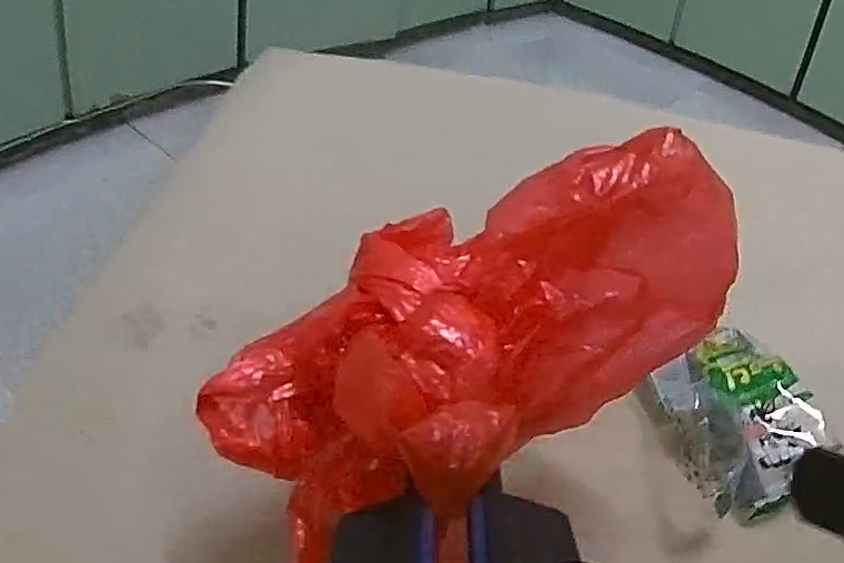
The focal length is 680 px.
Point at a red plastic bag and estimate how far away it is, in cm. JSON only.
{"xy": [451, 353], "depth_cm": 11.5}
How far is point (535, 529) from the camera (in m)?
0.098
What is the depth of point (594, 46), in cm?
207.3
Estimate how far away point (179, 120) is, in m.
1.299
